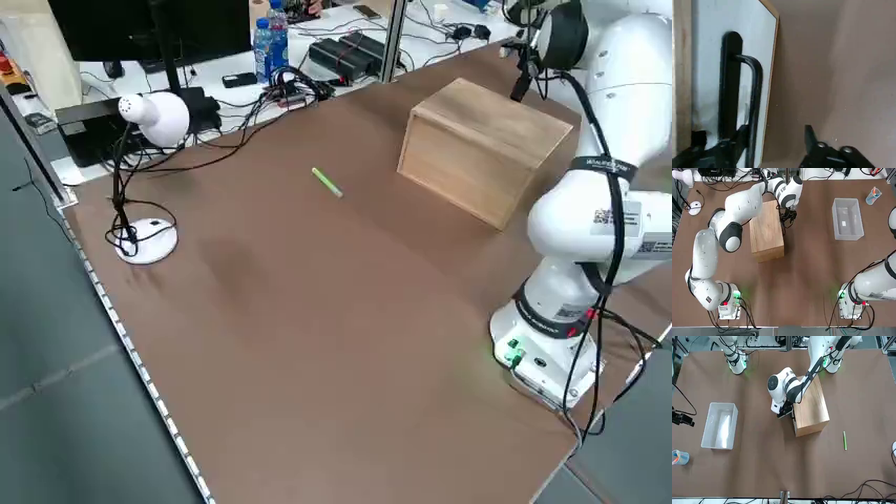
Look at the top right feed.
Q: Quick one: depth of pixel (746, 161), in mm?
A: 135 millimetres.
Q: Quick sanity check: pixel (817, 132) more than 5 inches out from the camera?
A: Yes.
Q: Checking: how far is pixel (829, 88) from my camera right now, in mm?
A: 244 millimetres.
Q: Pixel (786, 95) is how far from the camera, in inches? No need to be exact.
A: 11 inches.
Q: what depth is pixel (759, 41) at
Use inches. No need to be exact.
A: 7 inches.
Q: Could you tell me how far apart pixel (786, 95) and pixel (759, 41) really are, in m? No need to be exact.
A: 0.12 metres.
